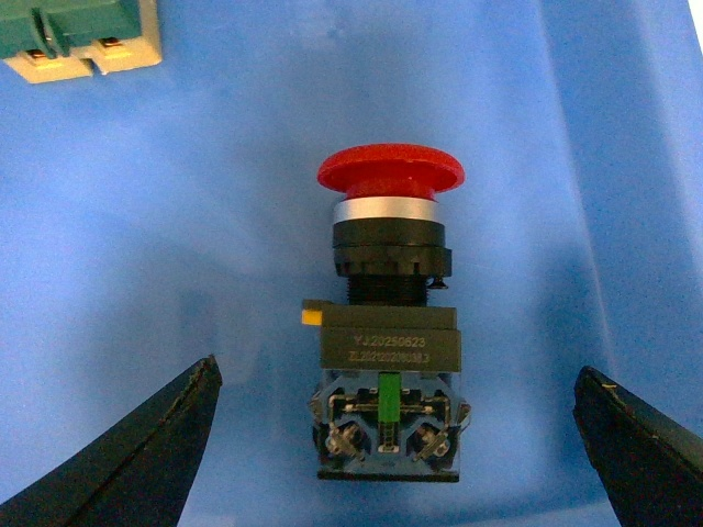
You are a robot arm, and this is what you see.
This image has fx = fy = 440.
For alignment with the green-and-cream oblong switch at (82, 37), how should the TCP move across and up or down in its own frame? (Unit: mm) Aligning the claw with the green-and-cream oblong switch at (82, 37) in the gripper's own frame takes 85 millimeters left and 65 millimeters up.
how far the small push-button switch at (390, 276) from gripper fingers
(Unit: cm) The fingertips are 2.0 centimeters from the small push-button switch at (390, 276).
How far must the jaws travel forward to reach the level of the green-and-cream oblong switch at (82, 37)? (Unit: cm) Something like 6.3 centimeters.
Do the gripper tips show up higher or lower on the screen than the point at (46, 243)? The gripper tips are lower in the picture.
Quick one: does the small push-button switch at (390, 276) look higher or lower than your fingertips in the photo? In the photo, the small push-button switch at (390, 276) appears higher than the fingertips.
